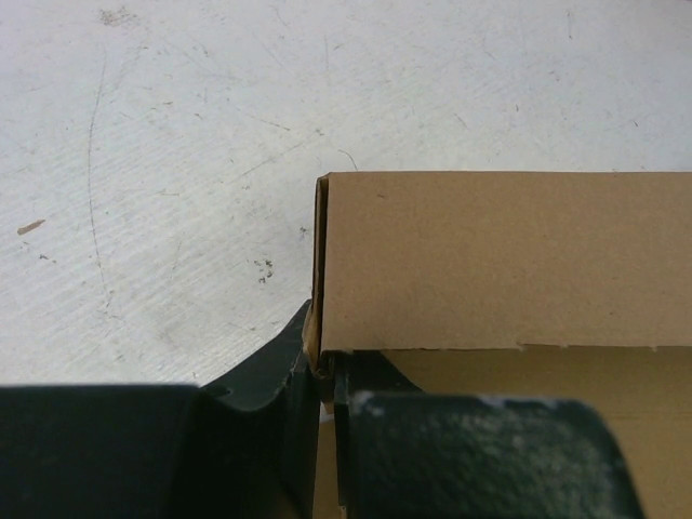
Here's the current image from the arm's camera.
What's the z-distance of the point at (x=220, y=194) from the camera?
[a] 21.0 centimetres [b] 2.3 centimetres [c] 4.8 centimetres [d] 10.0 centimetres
a
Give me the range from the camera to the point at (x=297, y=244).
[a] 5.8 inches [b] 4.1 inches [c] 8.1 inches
c
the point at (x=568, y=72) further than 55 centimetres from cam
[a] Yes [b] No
b
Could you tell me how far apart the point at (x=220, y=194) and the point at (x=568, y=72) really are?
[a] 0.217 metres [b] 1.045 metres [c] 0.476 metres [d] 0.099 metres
a
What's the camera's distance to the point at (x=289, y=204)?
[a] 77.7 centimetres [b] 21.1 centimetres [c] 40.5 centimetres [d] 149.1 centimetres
b
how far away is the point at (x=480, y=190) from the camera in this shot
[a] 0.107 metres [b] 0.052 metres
a
